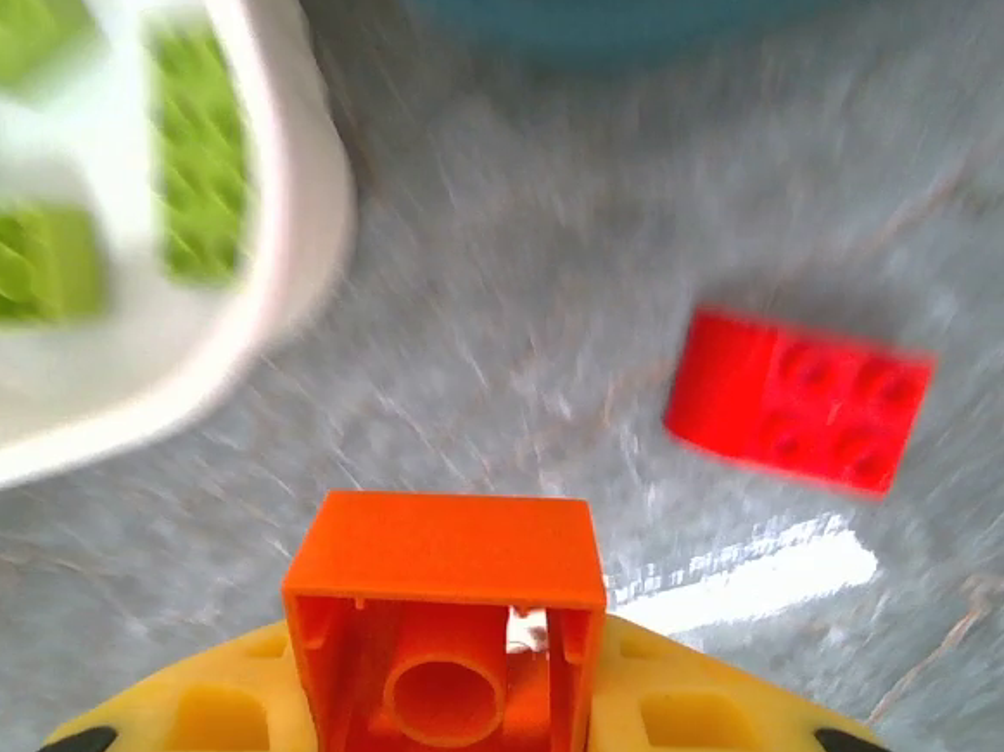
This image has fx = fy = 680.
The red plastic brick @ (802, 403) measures 3.1 centimetres across.
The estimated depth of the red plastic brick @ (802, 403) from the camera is 14.5 centimetres.
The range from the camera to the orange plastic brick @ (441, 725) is 7.7 centimetres.
